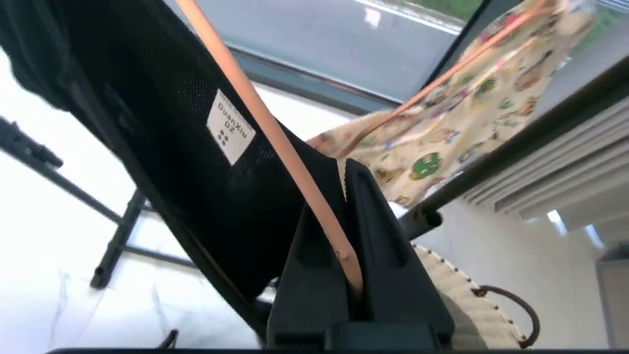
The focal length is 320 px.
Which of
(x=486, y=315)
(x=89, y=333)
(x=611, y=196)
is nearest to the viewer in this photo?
(x=486, y=315)

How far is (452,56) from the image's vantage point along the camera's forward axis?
1081mm

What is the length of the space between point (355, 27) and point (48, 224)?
1212 mm

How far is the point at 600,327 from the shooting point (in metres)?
1.150

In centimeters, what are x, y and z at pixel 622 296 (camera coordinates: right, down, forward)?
(113.6, 43.8, 114.6)

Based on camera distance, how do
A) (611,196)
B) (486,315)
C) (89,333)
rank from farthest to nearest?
(611,196), (89,333), (486,315)

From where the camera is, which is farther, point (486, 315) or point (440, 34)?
point (440, 34)

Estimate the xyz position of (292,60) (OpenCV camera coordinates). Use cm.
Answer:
(-8.1, -47.8, 130.6)

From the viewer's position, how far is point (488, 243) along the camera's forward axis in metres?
1.212

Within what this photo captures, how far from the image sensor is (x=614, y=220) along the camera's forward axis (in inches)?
47.63

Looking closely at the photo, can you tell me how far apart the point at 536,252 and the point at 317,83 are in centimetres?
110.1

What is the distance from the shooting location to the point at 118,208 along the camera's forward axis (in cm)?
107.8

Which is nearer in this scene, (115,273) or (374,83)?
(115,273)

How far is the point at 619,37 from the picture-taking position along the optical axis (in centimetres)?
65.6

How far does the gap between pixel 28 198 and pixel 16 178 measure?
89 mm

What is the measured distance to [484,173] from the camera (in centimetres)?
33.5

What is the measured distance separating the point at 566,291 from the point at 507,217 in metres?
0.334

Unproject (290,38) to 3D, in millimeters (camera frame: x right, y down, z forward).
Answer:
(-82, -524, 1207)

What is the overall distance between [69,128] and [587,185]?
5.874 feet

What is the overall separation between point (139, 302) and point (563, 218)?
62.82 inches

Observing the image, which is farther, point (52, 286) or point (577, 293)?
point (577, 293)

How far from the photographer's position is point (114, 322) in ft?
3.134

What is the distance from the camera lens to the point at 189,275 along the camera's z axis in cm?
103.9
